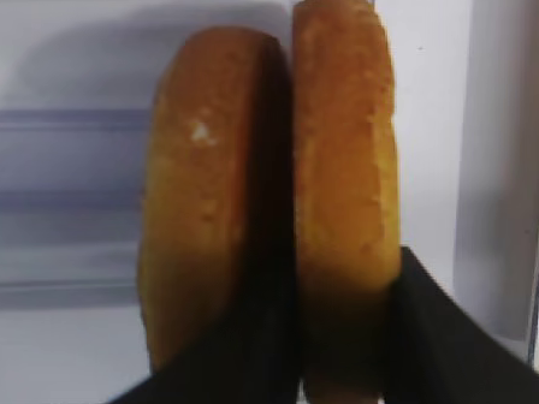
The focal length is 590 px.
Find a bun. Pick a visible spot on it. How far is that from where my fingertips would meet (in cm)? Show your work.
Where the fingertips would meet: at (345, 288), depth ≈ 12.1 cm
Bun: at (345, 167), depth ≈ 9.9 cm
Forward = object depth - fingertip depth = 9.9 - 12.1 = -2.2 cm
Right of the fingertips ≈ 0.0 cm
Down from the fingertips ≈ -2.5 cm
Total distance = √(forward² + right² + down²) = √((-2.2)² + 0.0² + (-2.5)²) = 3.3 cm
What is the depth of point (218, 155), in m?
0.102
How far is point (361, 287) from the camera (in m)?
0.100
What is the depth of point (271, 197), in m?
0.113
